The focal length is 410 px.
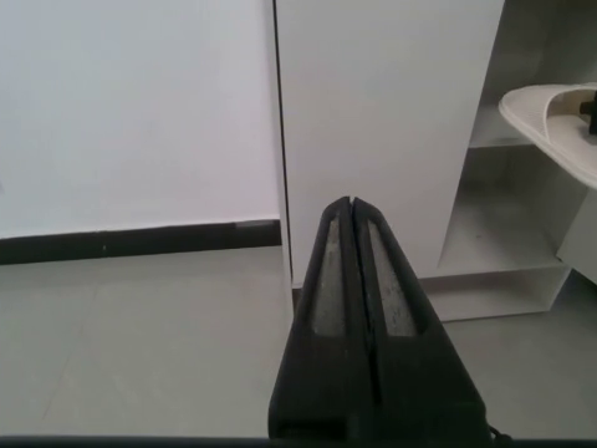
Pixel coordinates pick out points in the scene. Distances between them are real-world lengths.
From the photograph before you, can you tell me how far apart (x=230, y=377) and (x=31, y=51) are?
541 millimetres

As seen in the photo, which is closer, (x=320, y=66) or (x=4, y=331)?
(x=320, y=66)

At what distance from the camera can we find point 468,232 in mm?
646

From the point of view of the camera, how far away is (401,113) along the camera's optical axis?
42.3cm

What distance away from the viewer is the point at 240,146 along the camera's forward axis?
675 millimetres

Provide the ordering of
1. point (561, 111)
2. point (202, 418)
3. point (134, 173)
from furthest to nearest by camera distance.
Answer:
point (134, 173) → point (202, 418) → point (561, 111)

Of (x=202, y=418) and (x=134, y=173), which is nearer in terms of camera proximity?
(x=202, y=418)

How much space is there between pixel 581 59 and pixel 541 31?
91 millimetres

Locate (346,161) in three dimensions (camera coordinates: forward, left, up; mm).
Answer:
(450, -53, 71)

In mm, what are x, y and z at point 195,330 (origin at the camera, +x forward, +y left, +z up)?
(660, 167, -172)

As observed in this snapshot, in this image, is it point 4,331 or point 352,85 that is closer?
point 352,85

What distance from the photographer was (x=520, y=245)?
0.620 metres

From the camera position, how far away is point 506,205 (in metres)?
0.683

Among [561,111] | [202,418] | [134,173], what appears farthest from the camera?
[134,173]

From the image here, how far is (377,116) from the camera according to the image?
1.383ft

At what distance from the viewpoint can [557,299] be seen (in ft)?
2.274

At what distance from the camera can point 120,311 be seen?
2.253ft

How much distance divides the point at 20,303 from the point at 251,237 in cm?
40.9

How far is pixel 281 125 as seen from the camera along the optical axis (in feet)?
1.356

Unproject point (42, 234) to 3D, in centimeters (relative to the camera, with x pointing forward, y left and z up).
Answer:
(73.8, 45.9, -1.9)

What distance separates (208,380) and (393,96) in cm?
46.8

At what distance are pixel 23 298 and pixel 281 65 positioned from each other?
634 mm

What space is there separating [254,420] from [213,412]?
0.194 ft
